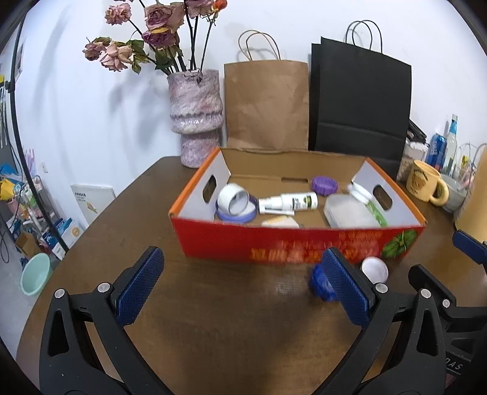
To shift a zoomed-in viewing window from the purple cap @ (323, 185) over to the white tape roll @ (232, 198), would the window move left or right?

left

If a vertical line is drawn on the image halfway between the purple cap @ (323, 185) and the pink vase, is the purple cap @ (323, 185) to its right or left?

right

